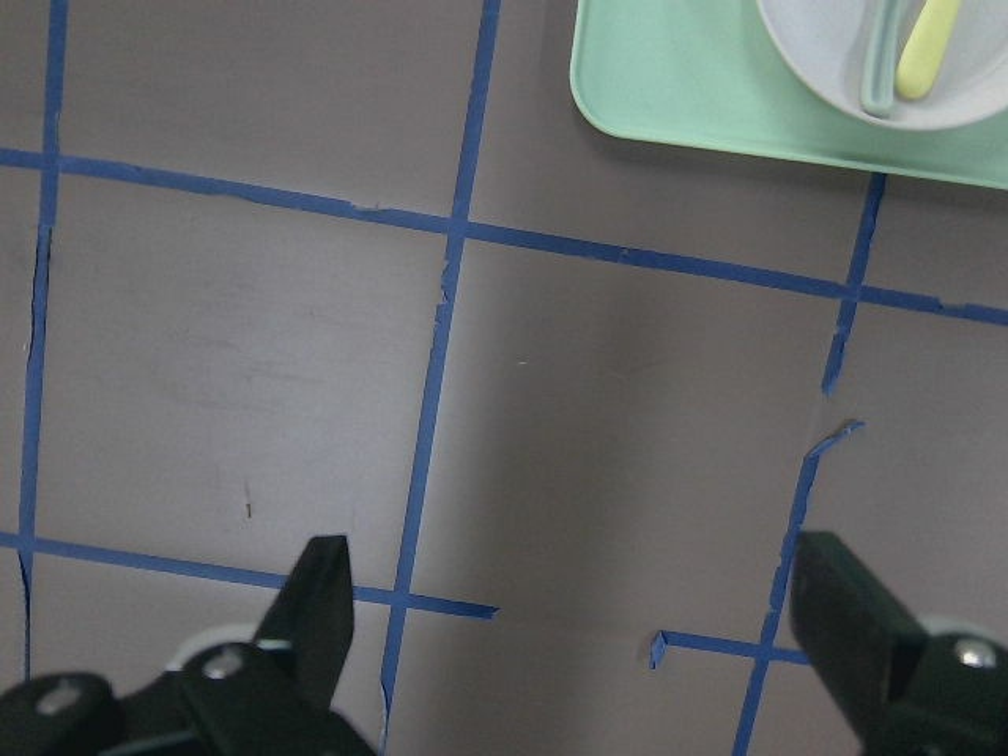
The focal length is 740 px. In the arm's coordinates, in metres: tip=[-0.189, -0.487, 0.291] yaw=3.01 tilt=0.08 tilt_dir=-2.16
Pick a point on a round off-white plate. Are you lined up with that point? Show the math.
Round off-white plate: pixel (821, 35)
Spot straight below the gripper: (531, 373)
Offset right in the image ≈ 0.166 m
Offset up in the image ≈ 0.189 m
Image right, in the arm's axes = (cos(yaw), sin(yaw)) = (cos(3.01), sin(3.01)) = (-0.991, 0.131)
Image up, in the arm's axes = (-sin(yaw), cos(yaw)) = (-0.131, -0.991)
Move = offset right × image right + offset up × image up = 0.166 × (-0.991, 0.131) + 0.189 × (-0.131, -0.991) = (-0.189, -0.166) m
Goal = tip + move = (-0.189, -0.487) + (-0.189, -0.166) = (-0.378, -0.653) m
Distance to move = √((-0.189)² + (-0.166)²) = 0.252 m
Lined up (within 0.02 m)? 0.252 ≥ 0.02, so no
